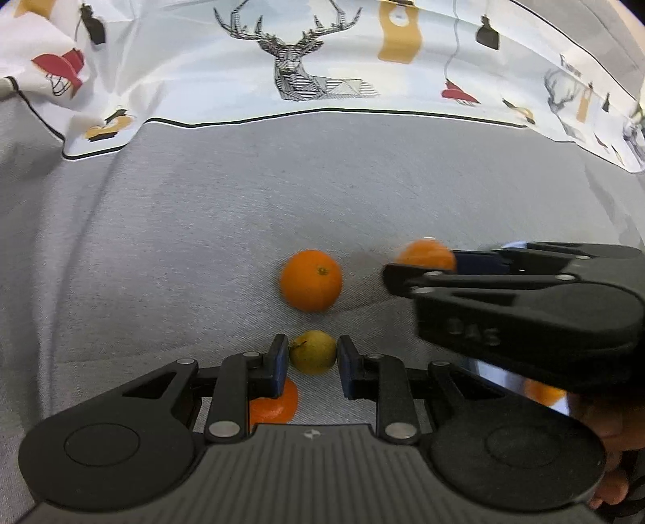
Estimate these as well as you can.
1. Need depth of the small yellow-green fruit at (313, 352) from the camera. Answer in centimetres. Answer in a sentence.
The scene depth at the small yellow-green fruit at (313, 352) is 14.2 centimeters.
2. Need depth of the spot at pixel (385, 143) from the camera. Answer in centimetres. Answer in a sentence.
The scene depth at the spot at pixel (385, 143) is 28.4 centimeters.
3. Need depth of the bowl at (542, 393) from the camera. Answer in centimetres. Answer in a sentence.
The scene depth at the bowl at (542, 393) is 16.7 centimeters.
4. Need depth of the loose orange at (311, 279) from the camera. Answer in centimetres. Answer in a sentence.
The scene depth at the loose orange at (311, 279) is 17.9 centimeters.
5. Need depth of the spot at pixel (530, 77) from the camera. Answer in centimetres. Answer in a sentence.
The scene depth at the spot at pixel (530, 77) is 39.1 centimeters.
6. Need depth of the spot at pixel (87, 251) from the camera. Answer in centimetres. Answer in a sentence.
The scene depth at the spot at pixel (87, 251) is 18.0 centimeters.
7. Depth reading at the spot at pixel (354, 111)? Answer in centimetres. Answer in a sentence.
Along the camera's viewing axis, the spot at pixel (354, 111) is 29.9 centimeters out.
